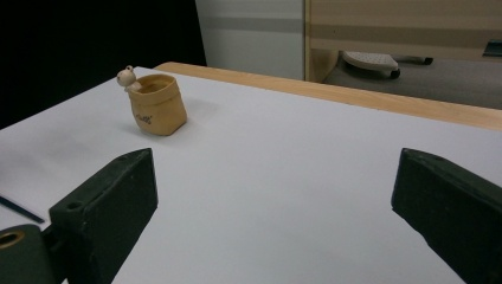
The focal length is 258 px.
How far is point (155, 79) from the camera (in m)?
0.416
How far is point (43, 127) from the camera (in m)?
0.484
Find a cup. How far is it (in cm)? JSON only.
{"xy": [155, 104], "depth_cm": 37.3}
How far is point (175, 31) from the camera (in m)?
1.466
